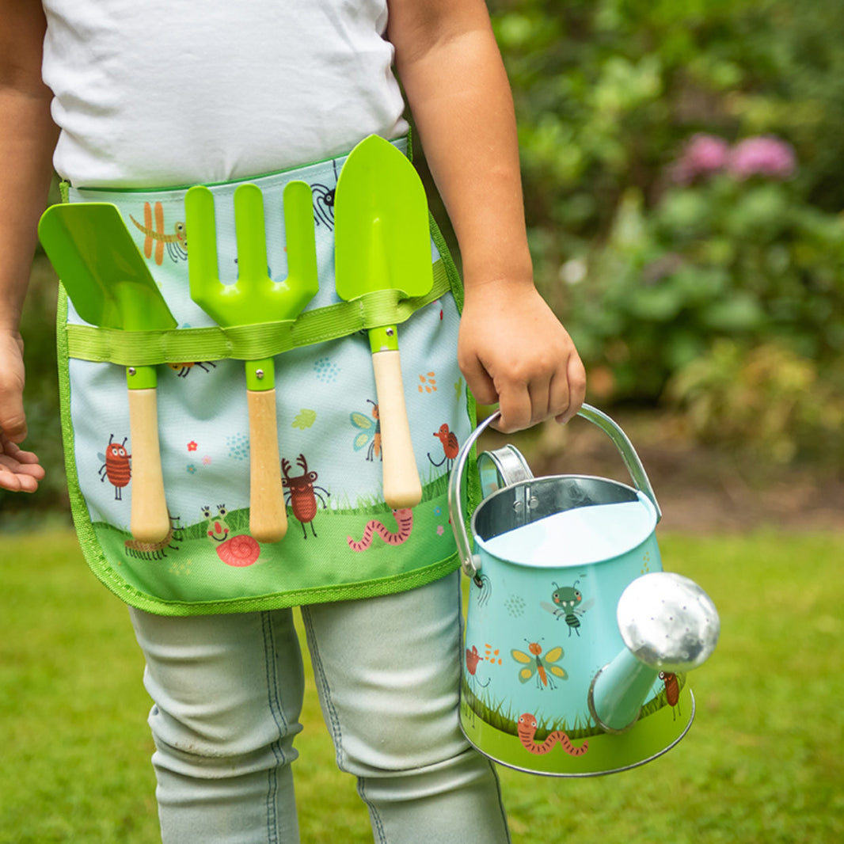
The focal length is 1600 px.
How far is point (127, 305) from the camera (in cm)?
89.4
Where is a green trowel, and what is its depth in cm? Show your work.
Position in the image: (378, 267)
Opposite edges: (374, 135), (400, 507)
Size in pixels = sqrt((400 - 374)^2 + (507 - 135)^2) = 373 px
True size ≈ 20.8 cm
Distance from the camera = focal length * true size / size in pixels = 1600 * 20.8 / 373 = 89.2 cm
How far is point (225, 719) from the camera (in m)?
0.945
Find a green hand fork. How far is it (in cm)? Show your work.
Position in the image: (256, 310)
Opposite edges: (245, 187), (271, 541)
Size in pixels = sqrt((271 - 245)^2 + (541 - 187)^2) = 355 px
True size ≈ 19.5 cm
Distance from the camera = focal length * true size / size in pixels = 1600 * 19.5 / 355 = 87.9 cm
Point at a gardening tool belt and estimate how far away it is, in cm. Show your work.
Position in the image: (217, 425)
Opposite edges: (153, 192), (342, 598)
Size in pixels = sqrt((342 - 153)^2 + (598 - 192)^2) = 448 px
True size ≈ 25.4 cm
Distance from the camera = focal length * true size / size in pixels = 1600 * 25.4 / 448 = 90.7 cm
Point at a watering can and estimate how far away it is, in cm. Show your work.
Position in the image: (572, 617)
Opposite edges: (499, 414), (602, 771)
Size in pixels = sqrt((602 - 499)^2 + (771 - 414)^2) = 372 px
True size ≈ 19.8 cm
Distance from the camera = focal length * true size / size in pixels = 1600 * 19.8 / 372 = 85.2 cm
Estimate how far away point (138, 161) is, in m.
0.892
